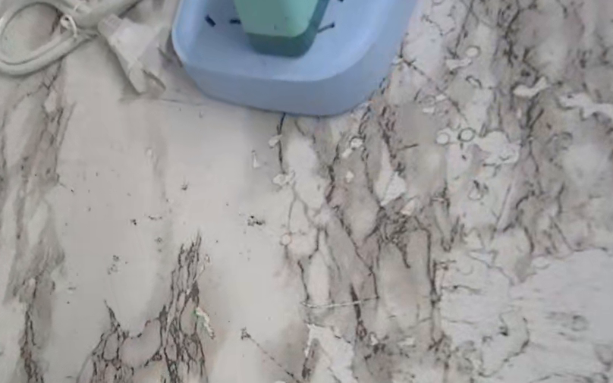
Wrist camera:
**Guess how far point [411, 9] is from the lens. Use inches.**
9.8 in.

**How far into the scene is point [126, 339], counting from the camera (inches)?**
9.0 in.

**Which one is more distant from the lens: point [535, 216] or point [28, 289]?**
Point [28, 289].

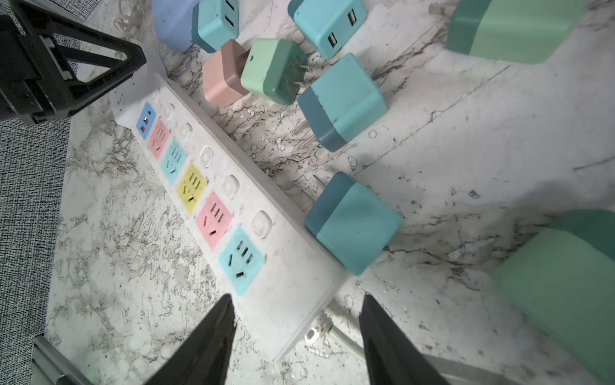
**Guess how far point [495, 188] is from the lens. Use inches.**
4.4 in.

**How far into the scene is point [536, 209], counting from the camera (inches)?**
4.1 in.

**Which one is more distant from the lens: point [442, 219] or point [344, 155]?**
Point [344, 155].

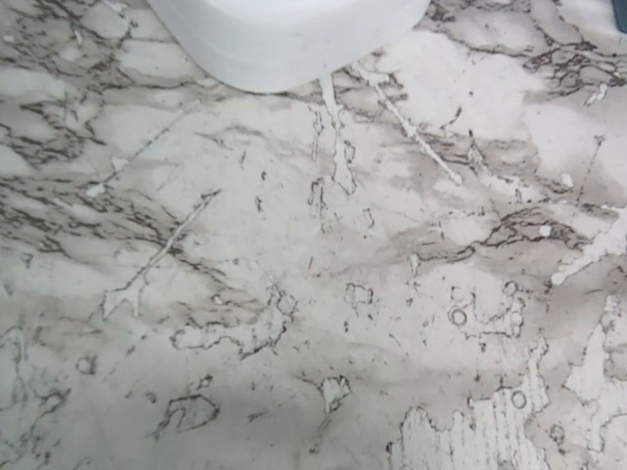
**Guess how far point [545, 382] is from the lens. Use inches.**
5.8 in.

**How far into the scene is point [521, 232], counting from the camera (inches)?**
6.6 in.

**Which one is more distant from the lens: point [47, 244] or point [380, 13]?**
Point [380, 13].

